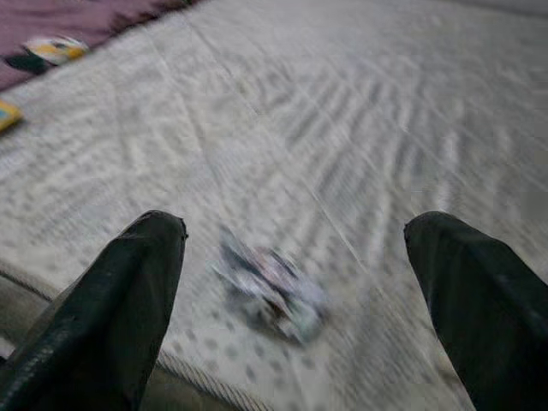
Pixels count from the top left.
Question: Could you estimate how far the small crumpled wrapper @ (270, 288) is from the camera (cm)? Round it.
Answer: Roughly 27 centimetres.

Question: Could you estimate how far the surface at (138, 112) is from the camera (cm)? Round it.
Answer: Roughly 50 centimetres.

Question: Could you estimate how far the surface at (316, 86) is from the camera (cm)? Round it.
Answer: Roughly 60 centimetres.

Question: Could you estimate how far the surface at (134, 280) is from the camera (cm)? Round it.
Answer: Roughly 7 centimetres.

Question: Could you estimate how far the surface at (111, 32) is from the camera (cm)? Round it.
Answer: Roughly 68 centimetres.

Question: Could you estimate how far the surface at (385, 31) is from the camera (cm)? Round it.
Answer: Roughly 85 centimetres.

